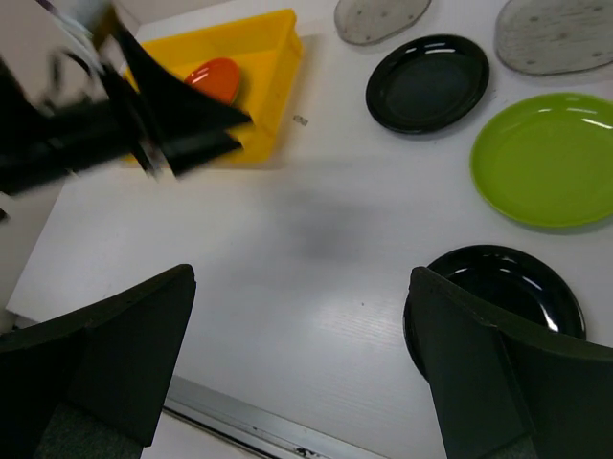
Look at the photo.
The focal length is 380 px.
If you stood beside the camera facing the same way as the lens, which side is the top green plate at pixel (x=541, y=160) on, right or left? Answer: right
To bring the black plate at pixel (x=431, y=81) to the middle of the view, should the image content be dragged left or right? Answer: left
